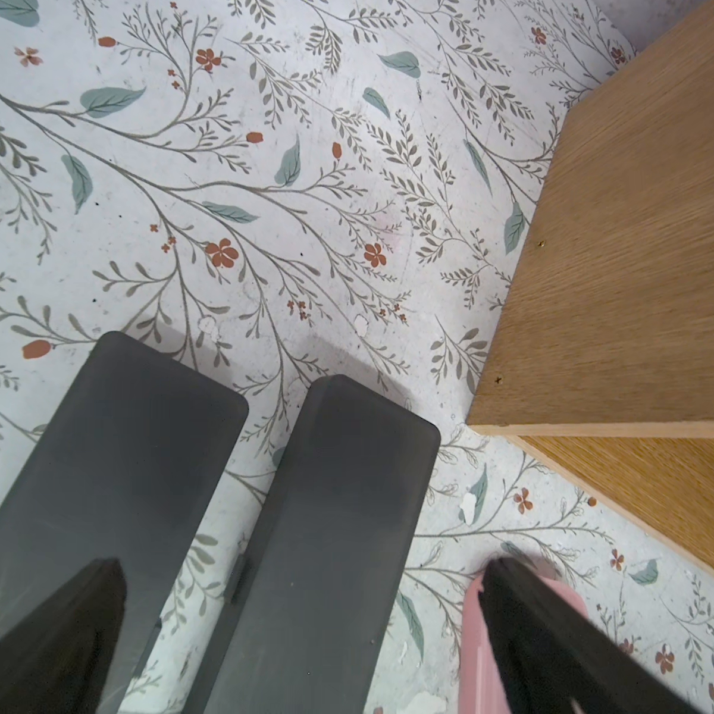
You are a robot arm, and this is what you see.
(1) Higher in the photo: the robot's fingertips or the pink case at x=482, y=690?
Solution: The robot's fingertips are higher in the photo.
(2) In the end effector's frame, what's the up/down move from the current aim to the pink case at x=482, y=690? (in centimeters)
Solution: Nudge it 14.7 cm down.
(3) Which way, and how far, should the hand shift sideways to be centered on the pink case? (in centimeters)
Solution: Best guess: 8.6 cm right.
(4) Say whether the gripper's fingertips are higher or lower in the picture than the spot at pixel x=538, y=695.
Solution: The gripper's fingertips are higher in the picture.
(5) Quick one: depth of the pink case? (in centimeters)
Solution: It's roughly 20.3 cm from the lens.
